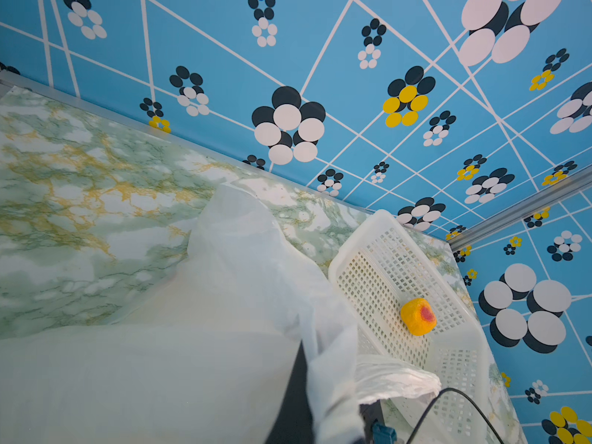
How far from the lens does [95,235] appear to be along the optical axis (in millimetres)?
354

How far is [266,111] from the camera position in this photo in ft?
1.557

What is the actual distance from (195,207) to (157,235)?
0.076 meters

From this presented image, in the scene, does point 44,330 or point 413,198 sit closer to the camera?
point 44,330

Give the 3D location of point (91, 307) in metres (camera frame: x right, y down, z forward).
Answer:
(-0.241, 0.093, 0.320)

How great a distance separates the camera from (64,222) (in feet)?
1.127

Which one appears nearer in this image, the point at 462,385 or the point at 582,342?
the point at 462,385

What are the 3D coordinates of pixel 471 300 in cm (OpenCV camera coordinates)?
(54.6, 22.7, 74.9)

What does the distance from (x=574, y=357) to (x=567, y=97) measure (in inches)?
22.76

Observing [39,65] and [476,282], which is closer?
[39,65]

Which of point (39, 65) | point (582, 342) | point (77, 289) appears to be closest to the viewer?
point (77, 289)

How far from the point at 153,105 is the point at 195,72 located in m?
0.108

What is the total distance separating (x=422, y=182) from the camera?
64.3cm

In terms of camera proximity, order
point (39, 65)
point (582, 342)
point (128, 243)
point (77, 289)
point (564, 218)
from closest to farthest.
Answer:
point (77, 289) → point (128, 243) → point (39, 65) → point (582, 342) → point (564, 218)

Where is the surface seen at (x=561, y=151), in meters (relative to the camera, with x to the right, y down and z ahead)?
(0.650, -0.161, 0.553)

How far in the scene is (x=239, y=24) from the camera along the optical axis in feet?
1.180

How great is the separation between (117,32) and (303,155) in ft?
1.183

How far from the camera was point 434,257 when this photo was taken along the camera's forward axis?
75.4 centimetres

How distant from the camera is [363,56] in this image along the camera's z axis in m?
0.394

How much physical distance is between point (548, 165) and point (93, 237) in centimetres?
96.7

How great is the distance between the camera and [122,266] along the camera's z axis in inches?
13.89

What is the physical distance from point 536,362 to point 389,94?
2.510 feet

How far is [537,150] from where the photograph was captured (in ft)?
1.819
